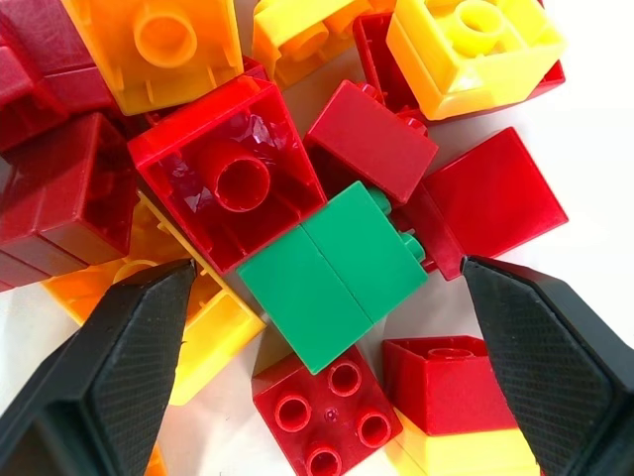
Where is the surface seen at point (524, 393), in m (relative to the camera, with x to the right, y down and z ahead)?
(0.042, 0.031, 0.077)

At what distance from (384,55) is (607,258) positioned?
0.329ft

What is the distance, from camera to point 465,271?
0.10 meters

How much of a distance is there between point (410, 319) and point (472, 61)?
7.5cm

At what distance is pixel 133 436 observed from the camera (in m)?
0.07

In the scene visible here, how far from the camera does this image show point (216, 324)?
4.11 inches

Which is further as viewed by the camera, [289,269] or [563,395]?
[289,269]

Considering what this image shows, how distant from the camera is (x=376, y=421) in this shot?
0.11 m

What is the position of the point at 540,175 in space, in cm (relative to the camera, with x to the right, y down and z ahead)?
(6.3, -1.7, 10.6)

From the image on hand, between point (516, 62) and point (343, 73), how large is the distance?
51 mm

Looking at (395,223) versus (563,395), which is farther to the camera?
(395,223)

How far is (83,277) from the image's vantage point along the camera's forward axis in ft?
0.33

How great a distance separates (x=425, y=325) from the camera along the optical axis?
0.12 m

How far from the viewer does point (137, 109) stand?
3.52 inches

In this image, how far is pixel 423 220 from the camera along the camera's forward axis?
11.4cm

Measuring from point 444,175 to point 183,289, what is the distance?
0.08m

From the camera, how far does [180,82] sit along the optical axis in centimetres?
9.1

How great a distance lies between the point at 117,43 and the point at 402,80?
0.240ft

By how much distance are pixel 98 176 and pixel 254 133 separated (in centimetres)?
3.5

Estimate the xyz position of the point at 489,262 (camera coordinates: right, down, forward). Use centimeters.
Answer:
(4.1, 0.6, 9.0)

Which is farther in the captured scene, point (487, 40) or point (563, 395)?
point (487, 40)
